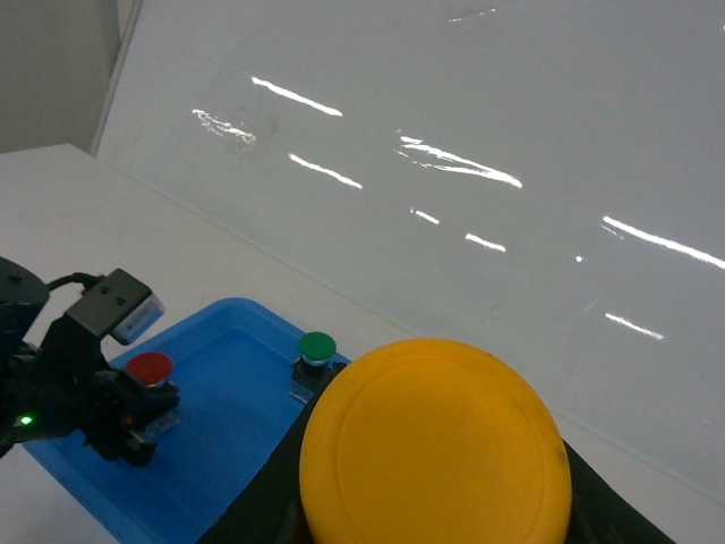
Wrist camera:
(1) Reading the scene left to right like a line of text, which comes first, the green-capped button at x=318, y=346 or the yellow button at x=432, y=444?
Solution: the green-capped button
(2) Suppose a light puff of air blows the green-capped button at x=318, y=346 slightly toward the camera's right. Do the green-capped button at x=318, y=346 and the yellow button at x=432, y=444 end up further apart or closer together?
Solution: closer together
